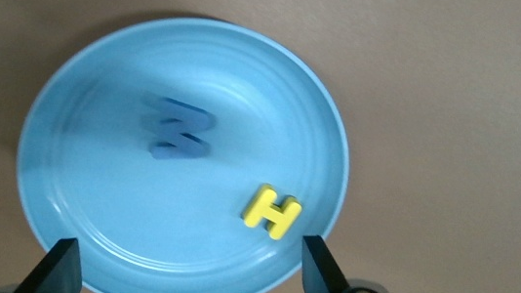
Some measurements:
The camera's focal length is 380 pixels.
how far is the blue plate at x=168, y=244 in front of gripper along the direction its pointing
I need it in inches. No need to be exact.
4 inches
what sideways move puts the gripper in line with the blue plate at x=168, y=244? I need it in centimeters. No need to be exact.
left: 2 centimeters
